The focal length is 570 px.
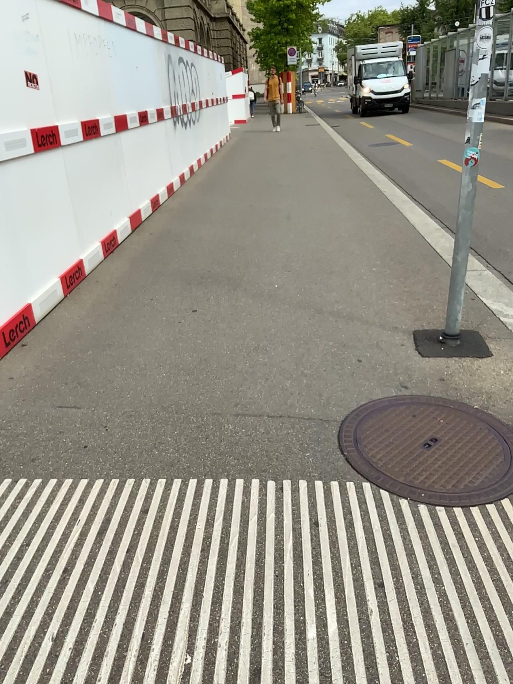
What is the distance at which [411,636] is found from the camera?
1551 millimetres

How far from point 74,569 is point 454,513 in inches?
50.5

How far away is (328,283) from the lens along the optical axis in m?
4.16

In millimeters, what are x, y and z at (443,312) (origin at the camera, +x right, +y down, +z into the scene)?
(1146, -169, 3512)

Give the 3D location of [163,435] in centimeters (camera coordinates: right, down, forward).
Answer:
(-41, 41, 247)

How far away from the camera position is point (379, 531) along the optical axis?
75.4 inches

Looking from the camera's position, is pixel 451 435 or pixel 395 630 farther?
pixel 451 435

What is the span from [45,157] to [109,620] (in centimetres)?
322

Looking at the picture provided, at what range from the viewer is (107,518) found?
2.00 m

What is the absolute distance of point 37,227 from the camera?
3.73 m

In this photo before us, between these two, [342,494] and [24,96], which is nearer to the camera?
[342,494]

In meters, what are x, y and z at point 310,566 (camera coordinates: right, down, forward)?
(0.16, 0.71, 1.78)

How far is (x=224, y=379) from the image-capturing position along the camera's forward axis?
2906 millimetres

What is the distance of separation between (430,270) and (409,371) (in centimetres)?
167

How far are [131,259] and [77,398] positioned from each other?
92.8 inches

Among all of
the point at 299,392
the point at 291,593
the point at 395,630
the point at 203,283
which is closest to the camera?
the point at 395,630

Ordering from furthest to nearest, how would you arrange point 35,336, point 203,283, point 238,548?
point 203,283
point 35,336
point 238,548

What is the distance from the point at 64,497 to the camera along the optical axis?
2.10 meters

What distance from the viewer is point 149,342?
11.0ft

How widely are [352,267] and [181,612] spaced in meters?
3.28

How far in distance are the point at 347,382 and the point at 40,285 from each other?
7.04 feet

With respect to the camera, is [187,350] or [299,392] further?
[187,350]

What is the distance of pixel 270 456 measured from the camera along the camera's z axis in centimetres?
231
